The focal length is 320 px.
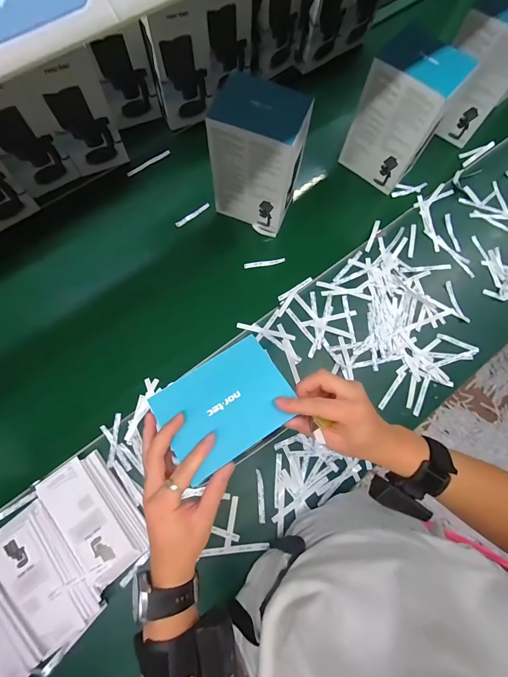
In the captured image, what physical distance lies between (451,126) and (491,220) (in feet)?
0.83

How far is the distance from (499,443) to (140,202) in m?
1.54

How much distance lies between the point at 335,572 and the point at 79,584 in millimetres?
405

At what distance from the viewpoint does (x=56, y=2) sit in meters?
0.09

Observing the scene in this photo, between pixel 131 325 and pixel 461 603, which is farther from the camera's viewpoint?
pixel 131 325

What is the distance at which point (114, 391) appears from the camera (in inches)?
29.36

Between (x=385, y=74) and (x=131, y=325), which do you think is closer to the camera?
(x=385, y=74)

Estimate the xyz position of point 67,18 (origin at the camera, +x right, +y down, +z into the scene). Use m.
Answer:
(-0.052, -0.090, 0.090)

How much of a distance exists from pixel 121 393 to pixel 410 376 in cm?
63.1

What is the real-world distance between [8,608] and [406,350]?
0.78m

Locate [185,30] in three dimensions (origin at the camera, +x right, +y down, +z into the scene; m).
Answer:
(-0.132, -0.591, 0.611)

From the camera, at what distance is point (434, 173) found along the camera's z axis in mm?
764

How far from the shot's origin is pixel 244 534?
1.782ft

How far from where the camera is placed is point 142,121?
77.1cm

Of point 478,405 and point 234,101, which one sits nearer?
point 234,101

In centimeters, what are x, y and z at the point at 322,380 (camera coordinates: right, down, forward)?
(7.8, 4.8, 36.1)

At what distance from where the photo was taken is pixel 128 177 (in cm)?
75.1

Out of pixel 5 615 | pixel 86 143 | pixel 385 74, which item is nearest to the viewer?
pixel 5 615

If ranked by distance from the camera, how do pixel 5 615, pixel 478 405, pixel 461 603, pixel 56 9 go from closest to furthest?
1. pixel 56 9
2. pixel 461 603
3. pixel 5 615
4. pixel 478 405

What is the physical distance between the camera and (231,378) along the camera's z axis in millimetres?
371

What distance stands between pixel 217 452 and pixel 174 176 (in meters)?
0.69

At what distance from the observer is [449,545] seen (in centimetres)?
37.4

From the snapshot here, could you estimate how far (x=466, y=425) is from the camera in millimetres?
1274
